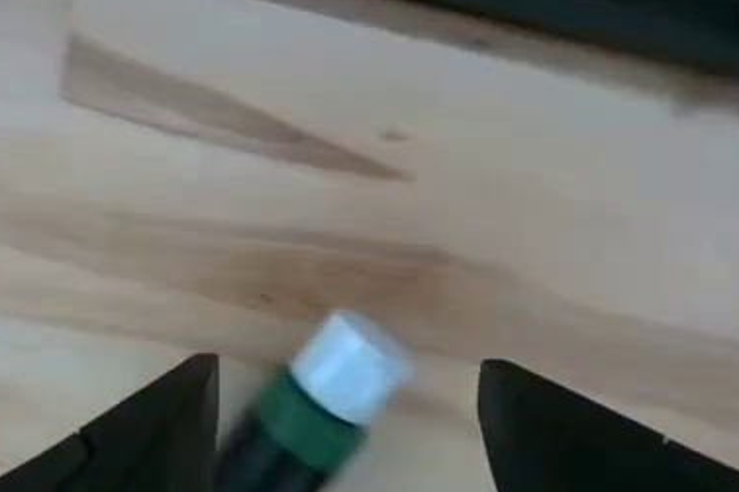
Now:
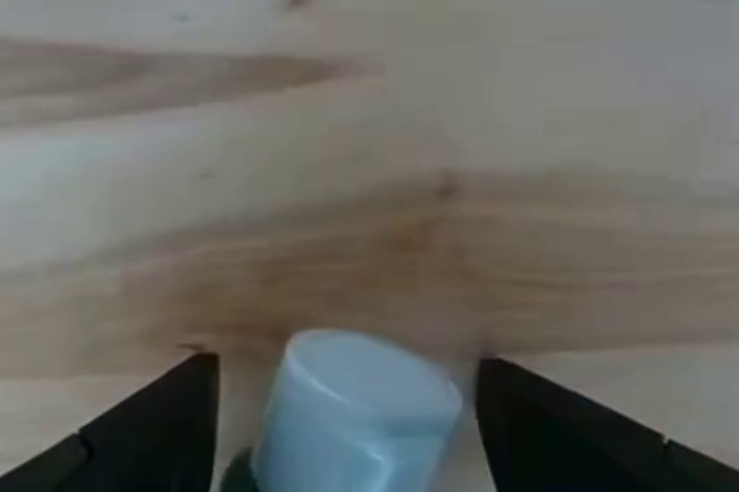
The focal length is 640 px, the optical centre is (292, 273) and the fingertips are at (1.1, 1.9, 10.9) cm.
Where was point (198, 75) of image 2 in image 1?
[327, 153]
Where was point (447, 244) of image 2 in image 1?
[425, 285]
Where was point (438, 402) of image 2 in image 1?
[405, 360]
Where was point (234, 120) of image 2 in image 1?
[335, 183]
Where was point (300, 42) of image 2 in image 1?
[389, 156]
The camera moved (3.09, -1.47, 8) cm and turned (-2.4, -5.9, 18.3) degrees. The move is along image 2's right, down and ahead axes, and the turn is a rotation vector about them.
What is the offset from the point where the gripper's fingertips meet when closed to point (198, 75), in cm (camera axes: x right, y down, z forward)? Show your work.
Match in image 1: (327, 153)
Lens distortion: small
With the camera's turn undone = (327, 153) rotated by (2.4, 5.9, -18.3) degrees = (349, 109)
Shift in x = 349 − 198 = 151 px
Pixels from centre = 349 − 292 = 57 px
Depth = (focal length × move right − pixels from centre × move ahead) / shift = (640 × 3.09 − 57 × 8) / 151 = (1977.6 − 456) / 151 = 1521.6 / 151 = 10.1 cm
Right of the camera = (x − centre x) × depth / focal length = (198 − 292) × 10.1 / 640 = -1.5 cm
Down from the camera = (y − centre y) × depth / focal length = (75 − 273) × 10.1 / 640 = -3.1 cm
From the fingertips = (right, down, depth) − fingertips = (-1.5, -3.1, 10.1) − (1.1, 1.9, 10.9) = (-2.6, -5.0, -0.8) cm
Would the fingertips close on that exact spot? no
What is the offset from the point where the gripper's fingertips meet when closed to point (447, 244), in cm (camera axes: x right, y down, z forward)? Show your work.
Match in image 1: (425, 285)
Lens distortion: small
With the camera's turn undone = (425, 285) rotated by (2.4, 5.9, -18.3) degrees = (487, 204)
Shift in x = 487 − 447 = 40 px
Pixels from centre = 487 − 292 = 195 px
Depth = (focal length × move right − pixels from centre × move ahead) / shift = (640 × 3.09 − 195 × 8) / 40 = (1977.6 − 1560) / 40 = 417.6 / 40 = 10.4 cm
Right of the camera = (x − centre x) × depth / focal length = (447 − 292) × 10.4 / 640 = 2.5 cm
Down from the camera = (y − centre y) × depth / focal length = (244 − 273) × 10.4 / 640 = -0.5 cm
From the fingertips = (right, down, depth) − fingertips = (2.5, -0.5, 10.4) − (1.1, 1.9, 10.9) = (1.4, -2.4, -0.5) cm
Would the fingertips close on that exact spot? no
